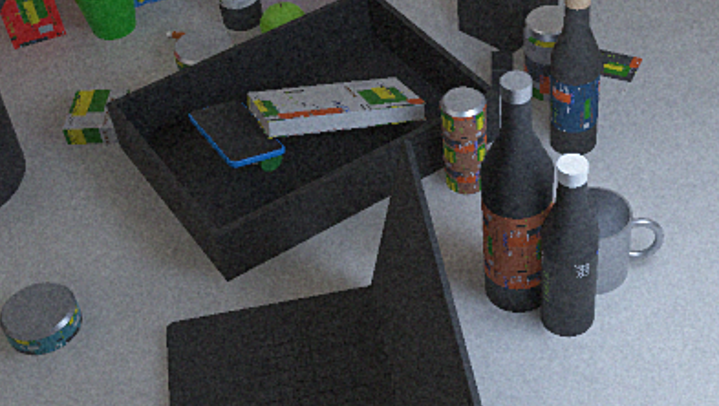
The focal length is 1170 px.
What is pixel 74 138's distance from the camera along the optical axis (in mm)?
1574

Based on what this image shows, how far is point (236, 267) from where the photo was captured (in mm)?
1373

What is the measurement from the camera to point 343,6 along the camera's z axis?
1.628m

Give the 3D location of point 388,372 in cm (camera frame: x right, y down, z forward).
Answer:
(3.1, 18.0, 124.5)

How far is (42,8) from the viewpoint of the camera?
5.652 feet

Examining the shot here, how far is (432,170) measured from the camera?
1.470m

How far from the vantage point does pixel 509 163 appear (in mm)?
1158

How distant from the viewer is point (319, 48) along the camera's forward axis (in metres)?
1.648

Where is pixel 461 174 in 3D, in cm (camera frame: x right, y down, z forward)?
(12.4, -3.4, 141.0)

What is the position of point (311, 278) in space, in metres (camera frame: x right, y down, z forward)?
(-0.055, 0.088, 1.368)

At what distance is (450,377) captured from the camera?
101.4 centimetres

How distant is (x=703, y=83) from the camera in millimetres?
1542
